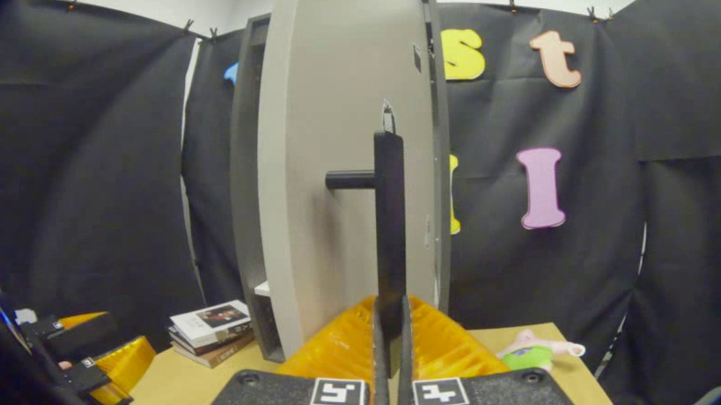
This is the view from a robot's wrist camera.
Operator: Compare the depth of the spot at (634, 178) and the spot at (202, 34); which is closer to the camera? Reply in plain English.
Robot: The spot at (634, 178) is nearer.
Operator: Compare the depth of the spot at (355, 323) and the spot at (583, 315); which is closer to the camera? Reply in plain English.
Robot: The spot at (355, 323) is nearer.
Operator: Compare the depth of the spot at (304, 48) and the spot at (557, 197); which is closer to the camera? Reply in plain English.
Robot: The spot at (304, 48) is nearer.
